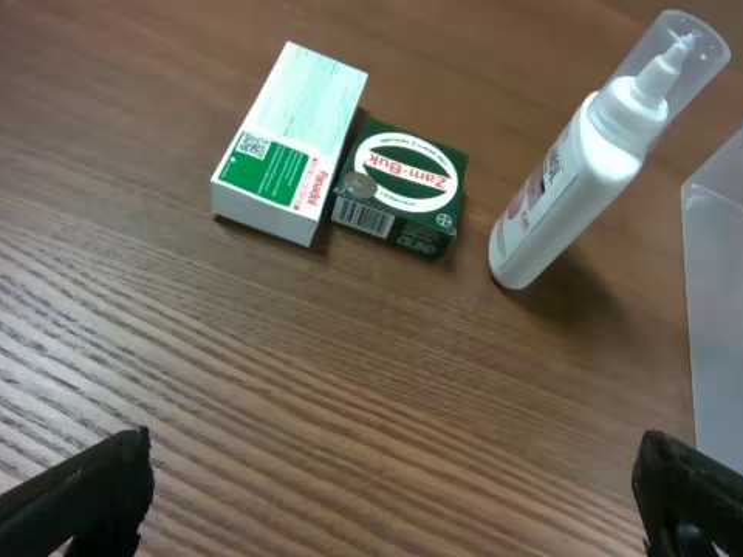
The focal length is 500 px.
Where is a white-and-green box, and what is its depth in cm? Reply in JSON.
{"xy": [273, 177], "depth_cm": 23.4}
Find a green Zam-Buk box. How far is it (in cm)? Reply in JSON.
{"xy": [400, 184], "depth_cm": 25.7}
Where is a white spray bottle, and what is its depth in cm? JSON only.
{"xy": [592, 163], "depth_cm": 20.0}
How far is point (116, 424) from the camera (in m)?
0.185
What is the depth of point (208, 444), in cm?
19.1
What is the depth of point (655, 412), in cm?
26.2
